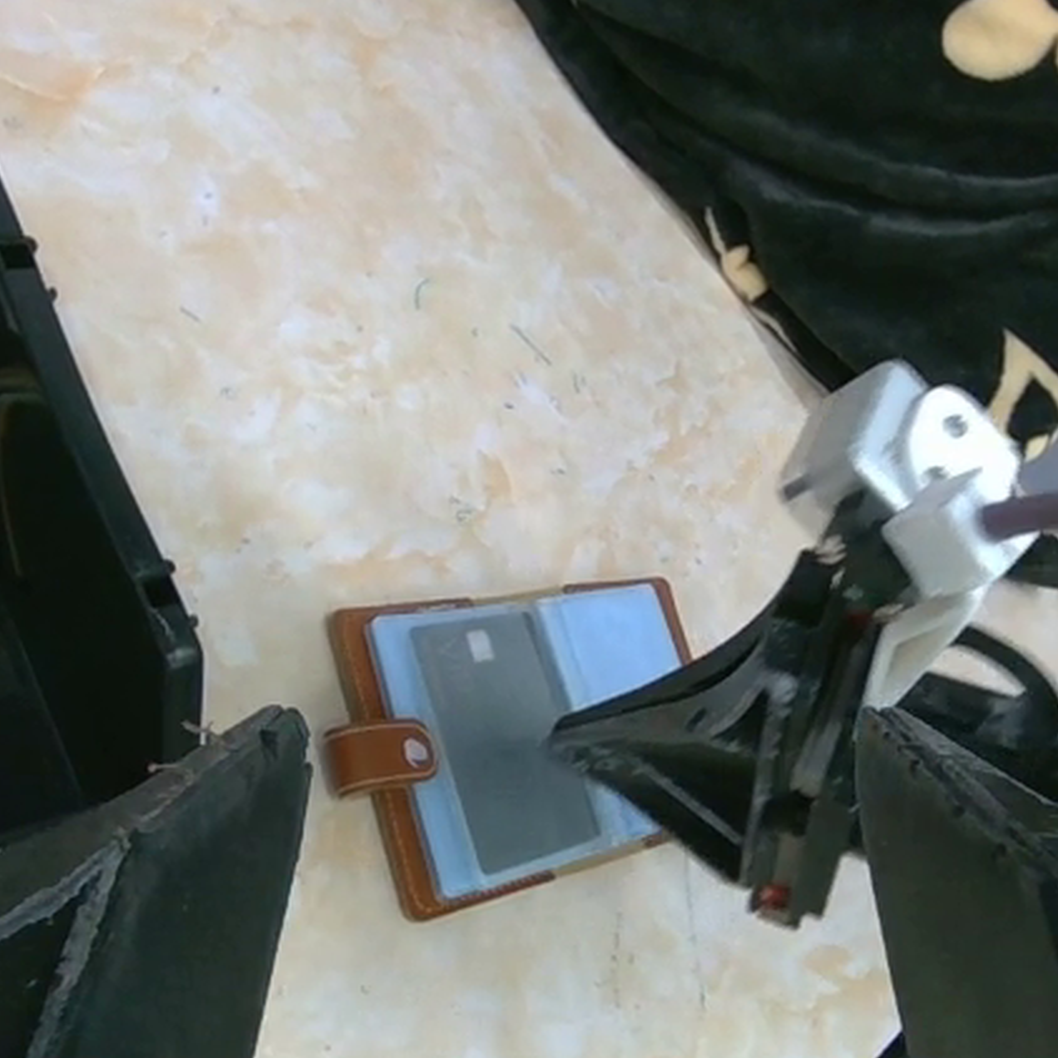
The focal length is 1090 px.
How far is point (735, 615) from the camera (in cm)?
49.0
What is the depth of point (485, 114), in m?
0.517
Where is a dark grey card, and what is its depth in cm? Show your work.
Position in the image: (497, 705)
Opposite edges: (466, 620), (544, 855)
Apparent size = sqrt((544 - 466)^2 + (855 - 620)^2) = 248 px
Physical size: about 8.5 cm
Distance from the camera = focal length * physical size / apparent size = 1090 * 8.5 / 248 = 37.4 cm
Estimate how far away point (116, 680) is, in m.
0.262
